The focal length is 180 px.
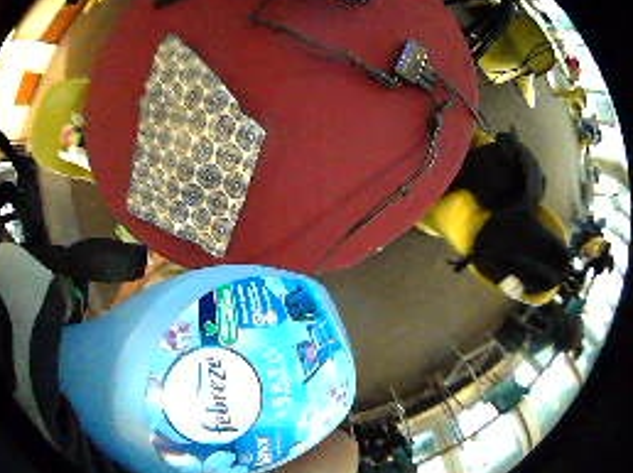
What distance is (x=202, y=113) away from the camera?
19.4cm

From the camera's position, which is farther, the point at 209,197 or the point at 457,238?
the point at 457,238

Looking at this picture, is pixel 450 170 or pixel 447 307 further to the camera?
pixel 447 307

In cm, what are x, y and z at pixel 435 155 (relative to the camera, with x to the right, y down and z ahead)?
(18.6, -11.7, 24.2)

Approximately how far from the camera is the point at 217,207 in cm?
24.2

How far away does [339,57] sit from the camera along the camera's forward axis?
19.7cm

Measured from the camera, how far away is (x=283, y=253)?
0.299 metres

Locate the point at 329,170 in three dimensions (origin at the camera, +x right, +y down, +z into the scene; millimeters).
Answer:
(21, -95, 258)

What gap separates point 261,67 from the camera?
19.5cm

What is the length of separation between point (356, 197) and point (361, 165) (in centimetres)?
4.8

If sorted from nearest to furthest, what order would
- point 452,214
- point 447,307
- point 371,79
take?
1. point 371,79
2. point 452,214
3. point 447,307

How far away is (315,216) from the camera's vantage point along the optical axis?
280mm

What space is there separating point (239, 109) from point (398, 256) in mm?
1136

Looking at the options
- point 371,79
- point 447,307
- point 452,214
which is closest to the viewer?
point 371,79

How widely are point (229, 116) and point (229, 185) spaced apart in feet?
0.320

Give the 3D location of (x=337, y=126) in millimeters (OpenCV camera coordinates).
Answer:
(33, -156, 236)

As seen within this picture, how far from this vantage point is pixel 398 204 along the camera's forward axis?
0.914ft

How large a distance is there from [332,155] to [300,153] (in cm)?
4.6

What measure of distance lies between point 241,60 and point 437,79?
315 millimetres

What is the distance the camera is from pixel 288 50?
18.8 cm

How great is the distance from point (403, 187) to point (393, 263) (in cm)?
96.7

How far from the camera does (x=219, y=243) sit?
0.260 m

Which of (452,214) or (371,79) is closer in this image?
(371,79)
